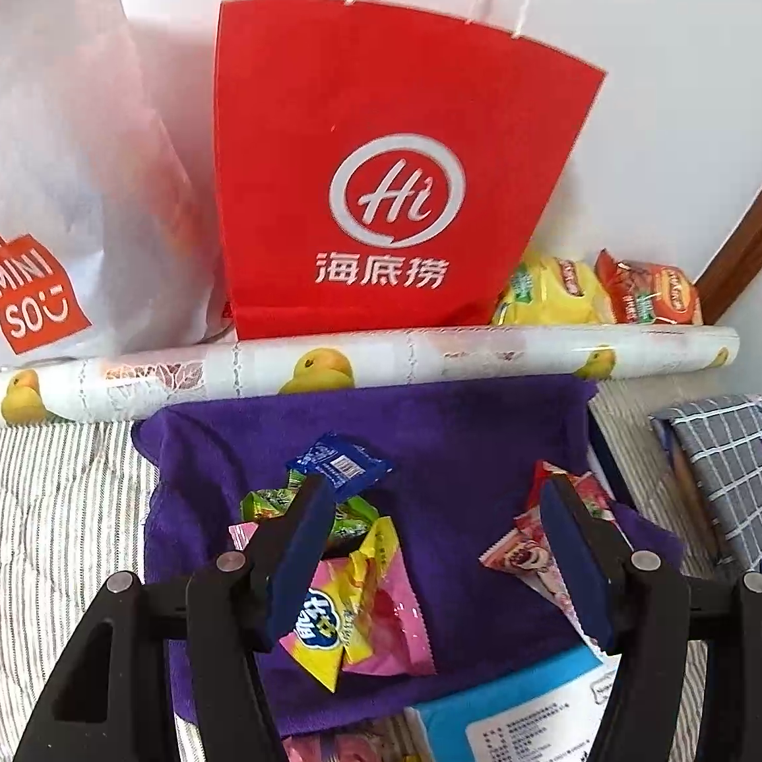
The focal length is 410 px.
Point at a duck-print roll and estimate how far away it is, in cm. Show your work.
Location: (340, 368)
Opposite edges: (349, 333), (353, 388)
Apparent size = √((353 − 349)² + (388 − 333)²) = 55 px
Physical size ≈ 3.8 cm
Depth = focal length × physical size / apparent size = 410 × 3.8 / 55 = 28.3 cm
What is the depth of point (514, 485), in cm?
30.2
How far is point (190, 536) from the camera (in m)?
0.192
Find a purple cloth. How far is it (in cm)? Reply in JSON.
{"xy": [458, 441], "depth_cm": 31.2}
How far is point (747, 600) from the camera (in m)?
0.055
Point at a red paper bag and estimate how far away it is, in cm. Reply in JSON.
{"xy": [392, 183], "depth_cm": 22.4}
